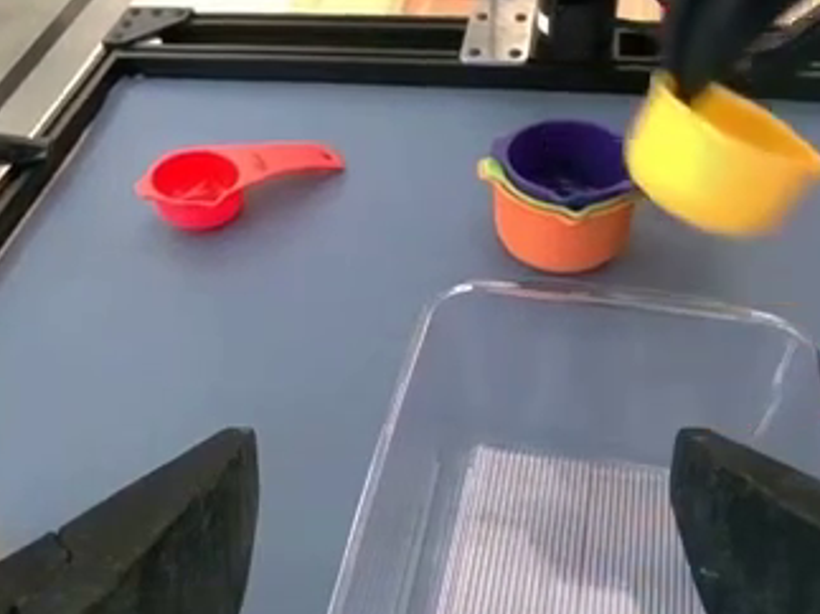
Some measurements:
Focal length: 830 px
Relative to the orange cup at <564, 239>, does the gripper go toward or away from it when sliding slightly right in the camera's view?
toward

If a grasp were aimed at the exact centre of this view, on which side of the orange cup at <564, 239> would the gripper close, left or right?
left

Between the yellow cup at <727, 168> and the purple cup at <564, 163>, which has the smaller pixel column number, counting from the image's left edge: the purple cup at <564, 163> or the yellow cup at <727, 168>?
the purple cup

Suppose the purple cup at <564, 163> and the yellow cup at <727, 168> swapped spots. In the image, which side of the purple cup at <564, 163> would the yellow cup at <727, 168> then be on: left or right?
left

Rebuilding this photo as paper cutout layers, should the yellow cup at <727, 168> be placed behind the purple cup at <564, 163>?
no

